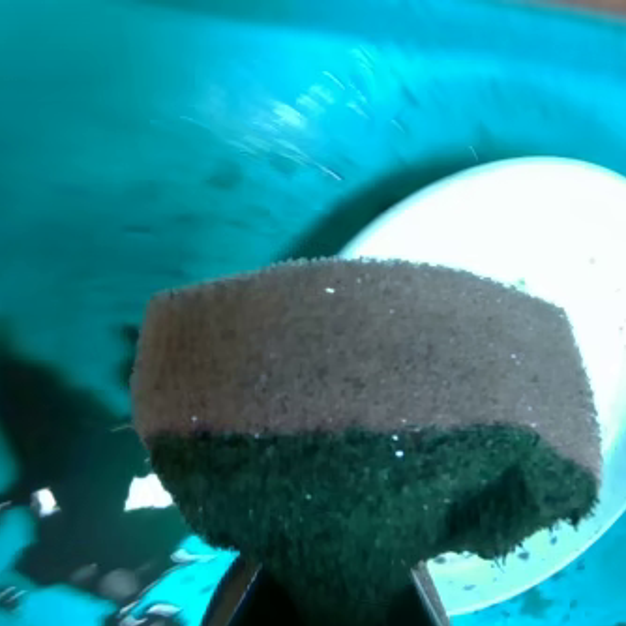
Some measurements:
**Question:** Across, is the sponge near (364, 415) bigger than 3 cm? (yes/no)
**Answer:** Yes.

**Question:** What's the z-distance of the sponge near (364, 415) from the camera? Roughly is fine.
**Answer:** About 0.06 m.

